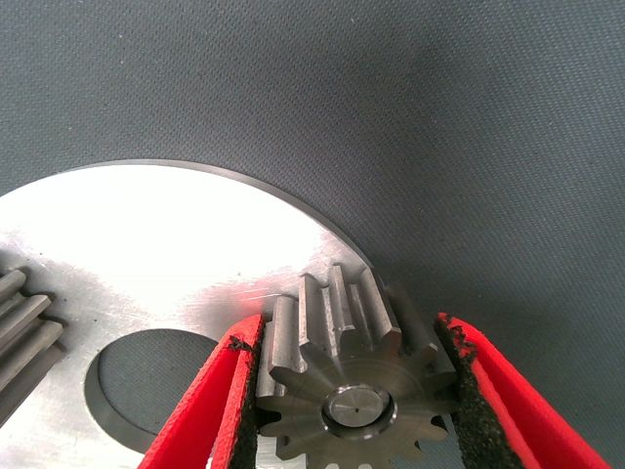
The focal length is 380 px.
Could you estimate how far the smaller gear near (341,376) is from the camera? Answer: The scene depth at the smaller gear near (341,376) is 7 cm.
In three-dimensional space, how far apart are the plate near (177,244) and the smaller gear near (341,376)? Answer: The 3D distance between the plate near (177,244) and the smaller gear near (341,376) comes to 5 cm.
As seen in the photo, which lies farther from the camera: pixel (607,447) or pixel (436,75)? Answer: Between pixel (436,75) and pixel (607,447), the one that lies farther from the camera is pixel (607,447).
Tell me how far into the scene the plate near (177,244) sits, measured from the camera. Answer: The distance from the camera to the plate near (177,244) is 9 cm.
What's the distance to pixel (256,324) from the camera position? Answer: Pixel (256,324) appears at a camera distance of 9 cm.
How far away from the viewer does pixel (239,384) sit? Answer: Pixel (239,384) lies at roughly 7 cm from the camera.
